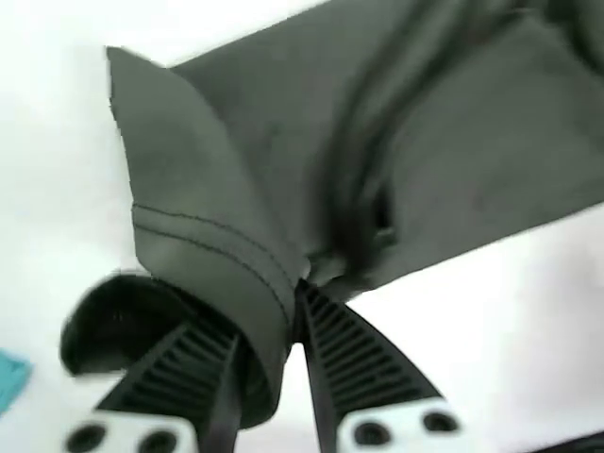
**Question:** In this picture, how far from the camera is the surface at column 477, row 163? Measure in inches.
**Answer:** 8.3 in

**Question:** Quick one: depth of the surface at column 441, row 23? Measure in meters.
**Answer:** 0.187 m

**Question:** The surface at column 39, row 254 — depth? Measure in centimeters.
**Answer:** 23.8 cm

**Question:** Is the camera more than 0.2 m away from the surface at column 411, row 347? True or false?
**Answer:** True

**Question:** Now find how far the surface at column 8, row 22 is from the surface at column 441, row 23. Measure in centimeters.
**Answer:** 19.7 cm

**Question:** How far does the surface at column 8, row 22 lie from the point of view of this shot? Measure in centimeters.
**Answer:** 19.5 cm

